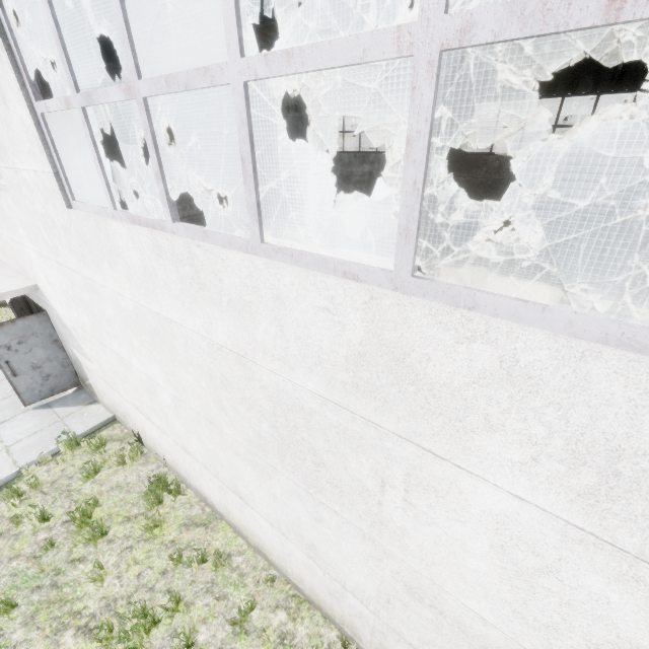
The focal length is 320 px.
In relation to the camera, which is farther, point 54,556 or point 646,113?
point 646,113

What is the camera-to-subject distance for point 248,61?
1.72 meters

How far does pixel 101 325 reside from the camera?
5172 mm

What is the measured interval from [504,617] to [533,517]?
3.47ft

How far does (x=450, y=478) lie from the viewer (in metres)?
1.98

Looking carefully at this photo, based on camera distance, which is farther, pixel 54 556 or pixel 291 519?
pixel 54 556

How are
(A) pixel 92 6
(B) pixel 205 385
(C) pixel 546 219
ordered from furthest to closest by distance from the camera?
(C) pixel 546 219
(A) pixel 92 6
(B) pixel 205 385

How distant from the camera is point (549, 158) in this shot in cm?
1345

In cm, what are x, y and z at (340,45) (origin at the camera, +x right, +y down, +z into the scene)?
(7, -122, 142)

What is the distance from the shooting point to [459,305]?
61.7 inches

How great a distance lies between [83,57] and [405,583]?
1586 centimetres

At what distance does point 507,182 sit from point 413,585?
54.1 feet

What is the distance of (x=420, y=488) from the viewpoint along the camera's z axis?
2.18 metres

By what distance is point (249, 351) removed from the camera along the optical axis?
2.79m

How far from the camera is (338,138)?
34469mm

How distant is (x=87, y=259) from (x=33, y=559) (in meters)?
4.78

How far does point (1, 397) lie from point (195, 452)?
23.4 ft

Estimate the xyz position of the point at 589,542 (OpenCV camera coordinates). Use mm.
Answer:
(1301, 1067, 1592)

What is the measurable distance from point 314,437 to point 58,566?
5.34 metres

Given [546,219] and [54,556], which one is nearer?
[54,556]

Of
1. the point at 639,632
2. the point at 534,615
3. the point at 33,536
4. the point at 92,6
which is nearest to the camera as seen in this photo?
the point at 639,632

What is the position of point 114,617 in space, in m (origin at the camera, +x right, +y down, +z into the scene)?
(-2.72, 3.78, 4.19)

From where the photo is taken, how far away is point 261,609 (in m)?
4.47
